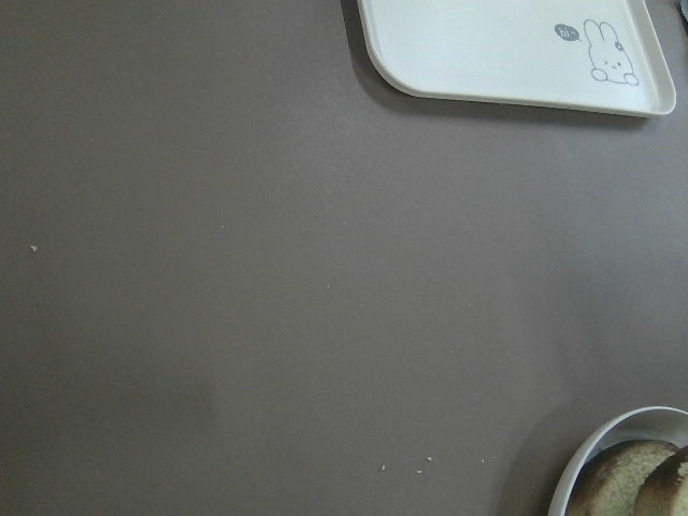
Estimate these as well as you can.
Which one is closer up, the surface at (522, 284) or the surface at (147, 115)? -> The surface at (147, 115) is nearer.
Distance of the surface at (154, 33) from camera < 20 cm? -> nope
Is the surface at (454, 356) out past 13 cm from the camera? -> yep
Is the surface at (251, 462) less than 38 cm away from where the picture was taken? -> yep
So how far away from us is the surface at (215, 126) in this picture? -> Maybe 27.4 cm.
